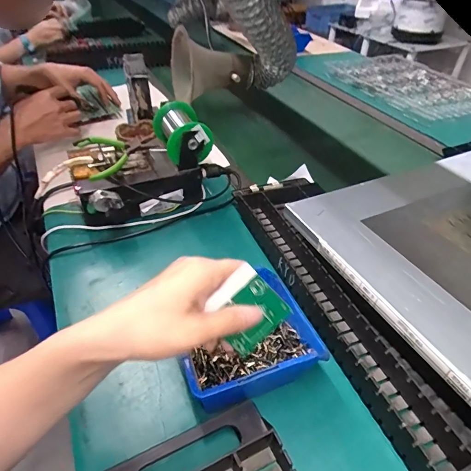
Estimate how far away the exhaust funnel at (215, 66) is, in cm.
88.2
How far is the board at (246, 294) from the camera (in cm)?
27.3
